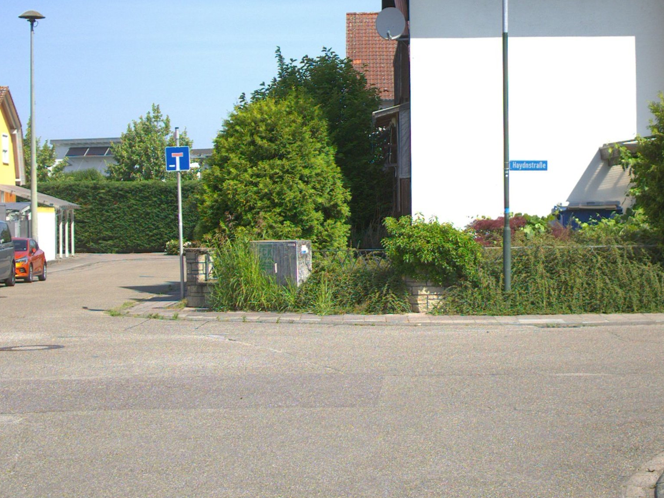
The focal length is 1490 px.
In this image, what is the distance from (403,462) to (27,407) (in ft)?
12.7

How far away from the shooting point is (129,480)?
28.2ft

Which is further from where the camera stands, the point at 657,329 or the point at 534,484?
the point at 657,329

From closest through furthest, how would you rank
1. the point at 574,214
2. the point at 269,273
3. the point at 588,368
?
the point at 588,368 < the point at 269,273 < the point at 574,214

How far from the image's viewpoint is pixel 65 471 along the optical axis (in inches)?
349

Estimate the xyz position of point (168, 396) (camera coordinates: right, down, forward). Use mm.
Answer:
(-1347, 1214, 12321)

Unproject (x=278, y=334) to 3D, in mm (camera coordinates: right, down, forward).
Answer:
(-693, 1093, 19164)

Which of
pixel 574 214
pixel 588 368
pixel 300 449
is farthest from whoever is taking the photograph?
pixel 574 214

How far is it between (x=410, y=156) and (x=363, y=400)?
17650mm

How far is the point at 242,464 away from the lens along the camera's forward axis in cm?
917

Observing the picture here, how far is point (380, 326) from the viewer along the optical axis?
67.9 ft

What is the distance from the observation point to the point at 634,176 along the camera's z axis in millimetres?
28793

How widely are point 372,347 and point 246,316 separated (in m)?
5.93

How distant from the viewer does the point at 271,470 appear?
8899 millimetres

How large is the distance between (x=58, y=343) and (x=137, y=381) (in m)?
4.80

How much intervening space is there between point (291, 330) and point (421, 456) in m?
10.6

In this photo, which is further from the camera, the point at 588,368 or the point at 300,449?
the point at 588,368

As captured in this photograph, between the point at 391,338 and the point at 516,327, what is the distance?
83.5 inches

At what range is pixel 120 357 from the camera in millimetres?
15893

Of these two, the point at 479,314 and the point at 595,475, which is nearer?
the point at 595,475

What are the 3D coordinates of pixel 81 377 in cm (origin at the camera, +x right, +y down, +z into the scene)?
(-236, 120, 1407)

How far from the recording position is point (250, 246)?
78.9ft

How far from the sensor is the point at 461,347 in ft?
55.8
